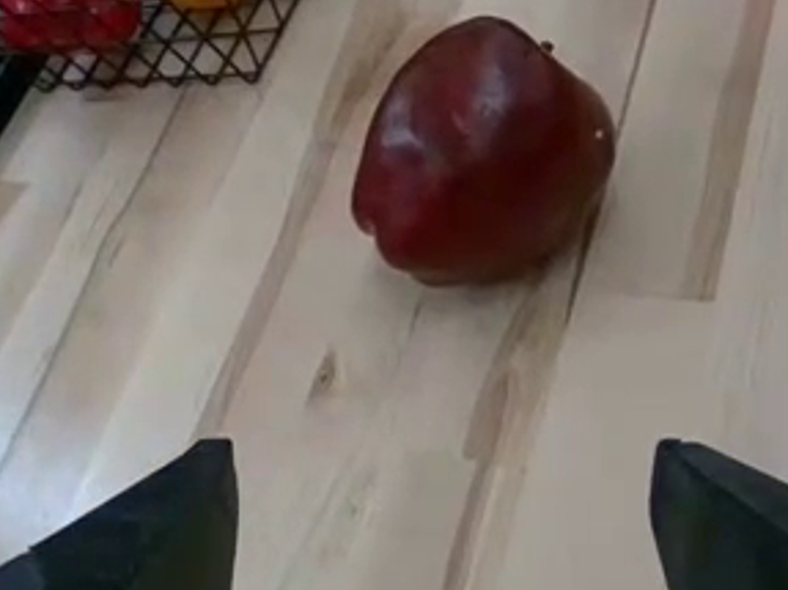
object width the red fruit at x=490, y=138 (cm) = 7.5
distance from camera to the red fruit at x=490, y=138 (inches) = 10.2
